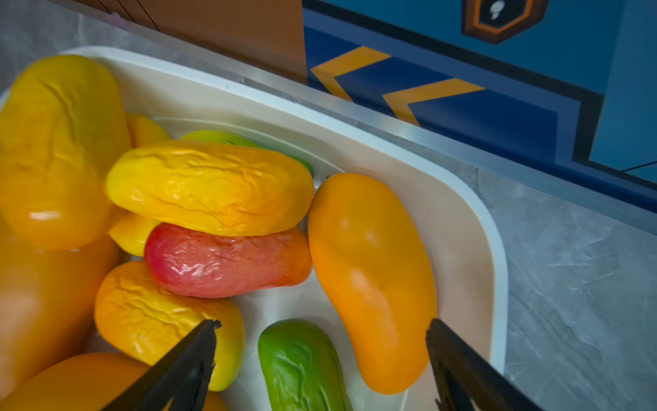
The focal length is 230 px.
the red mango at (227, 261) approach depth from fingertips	57 millimeters
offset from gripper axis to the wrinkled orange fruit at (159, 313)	112 millimeters left and 48 millimeters down
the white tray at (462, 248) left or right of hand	right
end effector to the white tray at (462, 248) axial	71 millimeters
